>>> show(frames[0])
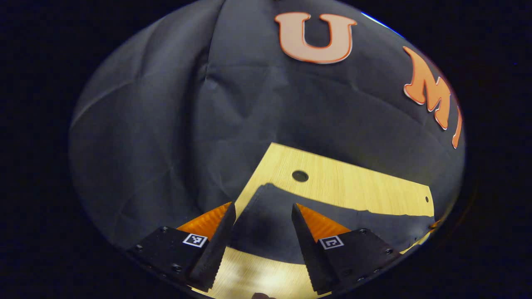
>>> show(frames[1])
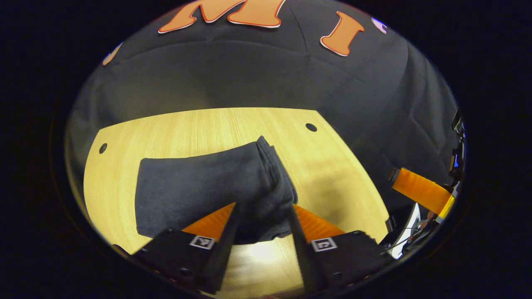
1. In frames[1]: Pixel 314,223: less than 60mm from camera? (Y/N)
N.
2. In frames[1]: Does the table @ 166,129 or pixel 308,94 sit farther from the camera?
Pixel 308,94 is further away.
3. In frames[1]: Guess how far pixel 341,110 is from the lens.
About 617mm from the camera.
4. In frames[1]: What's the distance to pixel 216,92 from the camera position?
Somewhere near 420mm.
